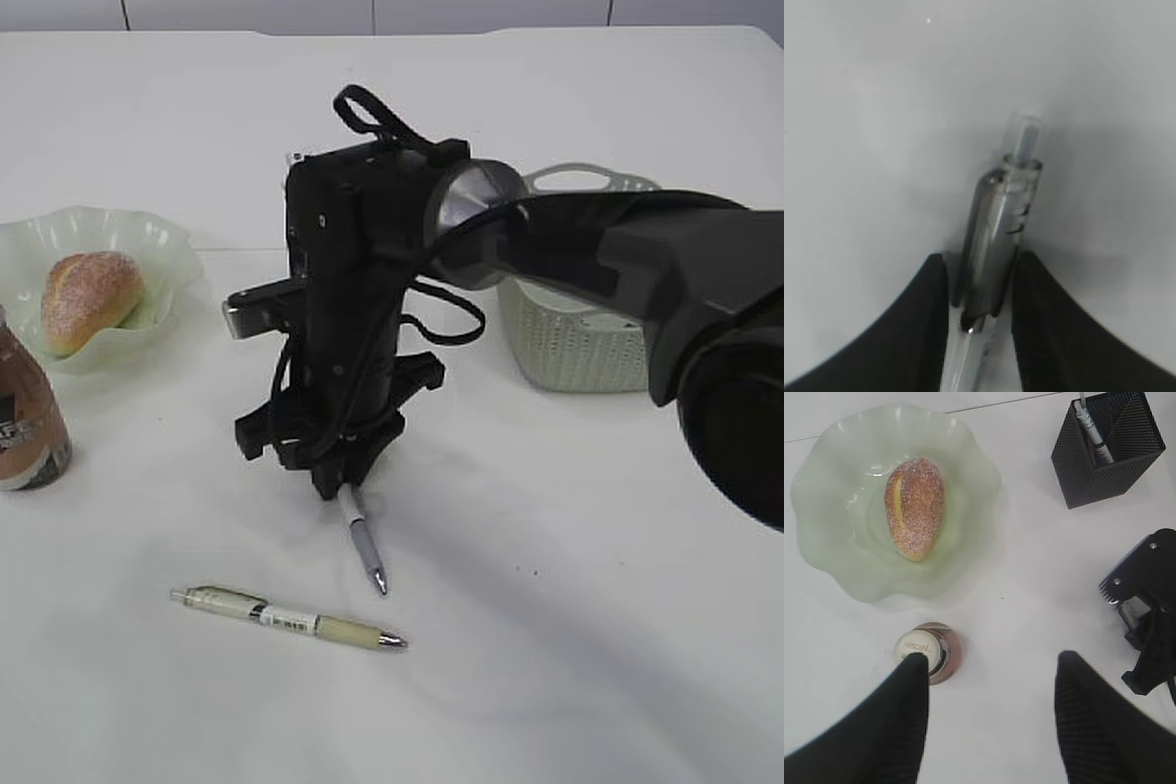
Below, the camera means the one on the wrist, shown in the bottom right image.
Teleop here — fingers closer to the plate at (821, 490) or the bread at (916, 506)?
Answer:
The bread.
